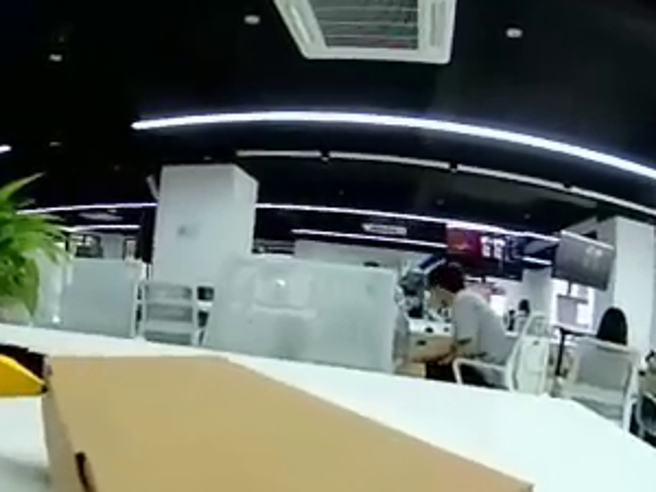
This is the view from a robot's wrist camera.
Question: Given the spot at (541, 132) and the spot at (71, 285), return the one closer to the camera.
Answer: the spot at (71, 285)

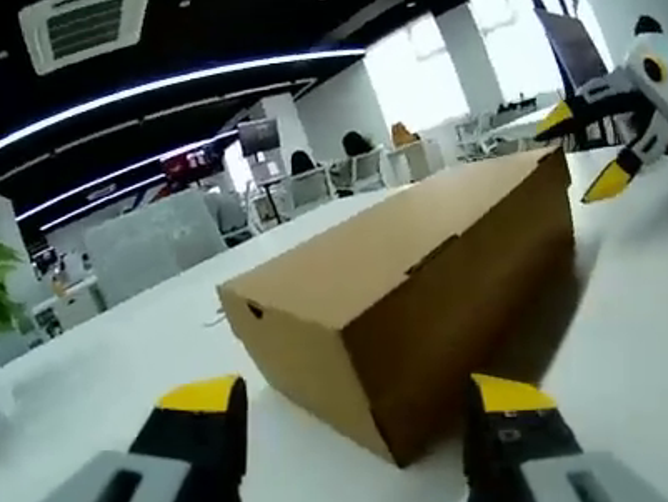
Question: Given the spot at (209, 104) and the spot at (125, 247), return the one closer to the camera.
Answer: the spot at (125, 247)

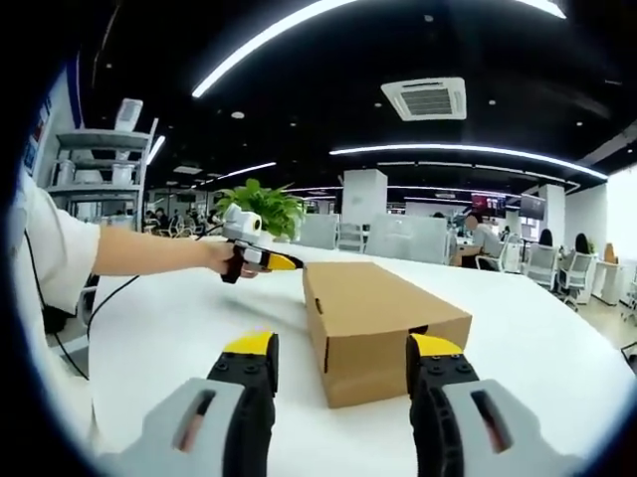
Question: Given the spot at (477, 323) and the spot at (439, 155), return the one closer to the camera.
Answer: the spot at (477, 323)

